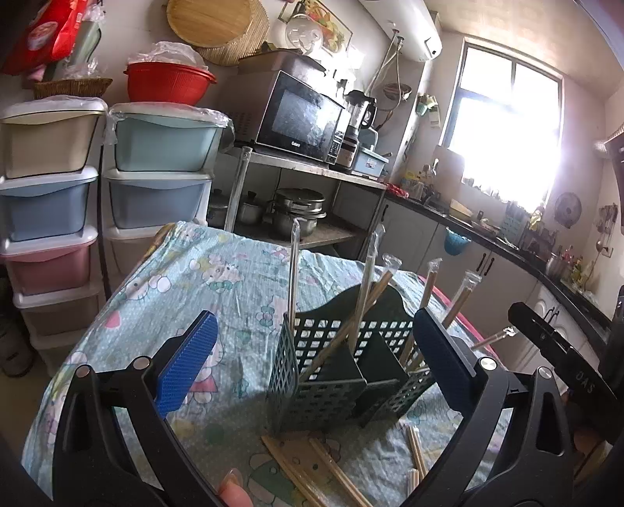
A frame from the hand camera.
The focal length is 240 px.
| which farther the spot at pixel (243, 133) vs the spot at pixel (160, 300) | The spot at pixel (243, 133) |
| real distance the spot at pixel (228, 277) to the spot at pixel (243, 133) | 495 millimeters |
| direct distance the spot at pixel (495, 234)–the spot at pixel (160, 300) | 1935 millimeters |
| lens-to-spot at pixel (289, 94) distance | 667 millimeters |
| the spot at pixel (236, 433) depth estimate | 182 millimeters |
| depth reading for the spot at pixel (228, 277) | 439 millimeters |
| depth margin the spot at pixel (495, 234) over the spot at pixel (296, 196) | 347 millimeters |
